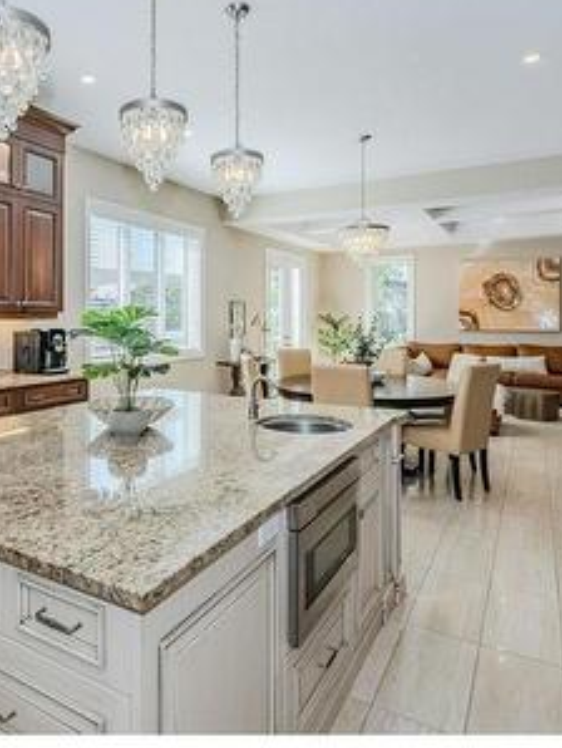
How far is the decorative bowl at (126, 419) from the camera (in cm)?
201.8
